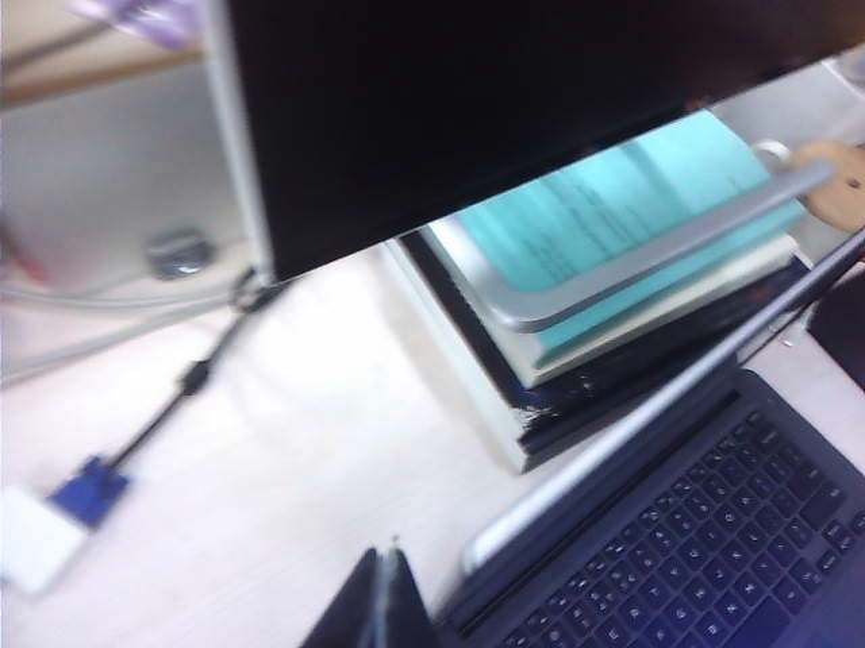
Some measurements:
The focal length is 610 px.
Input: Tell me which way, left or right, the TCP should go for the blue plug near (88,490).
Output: Left
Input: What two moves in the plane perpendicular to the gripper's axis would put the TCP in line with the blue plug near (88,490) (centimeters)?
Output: Left: 20.3 centimeters and down: 18.3 centimeters
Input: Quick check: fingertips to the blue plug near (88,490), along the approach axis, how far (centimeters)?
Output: 20.5 centimeters
